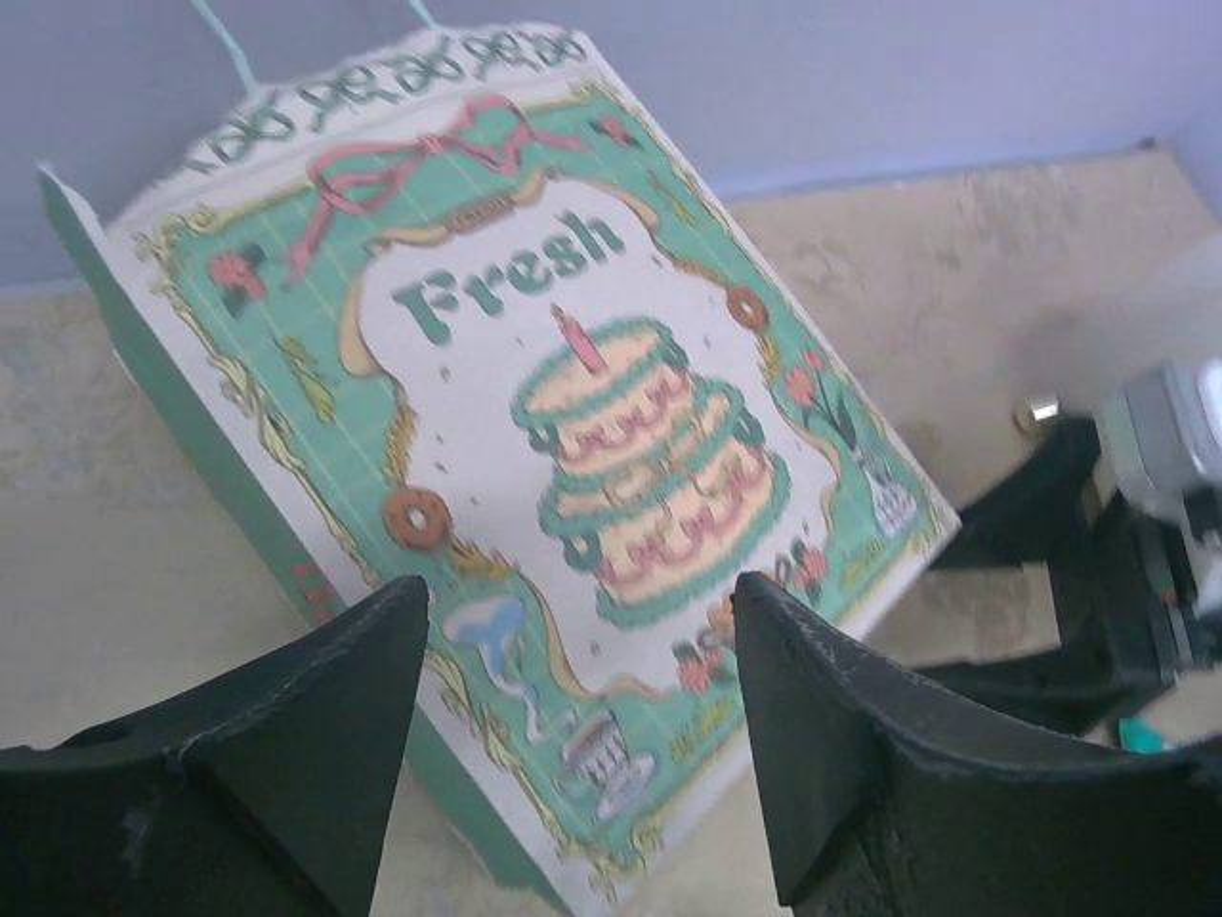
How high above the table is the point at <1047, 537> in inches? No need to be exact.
It's 4 inches up.
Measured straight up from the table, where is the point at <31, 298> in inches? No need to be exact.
It's 0 inches up.
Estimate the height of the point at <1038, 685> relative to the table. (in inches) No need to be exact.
It's 4 inches up.
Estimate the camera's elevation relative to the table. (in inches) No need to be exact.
It's 13 inches up.
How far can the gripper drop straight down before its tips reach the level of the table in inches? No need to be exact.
The tips are 7 inches up.
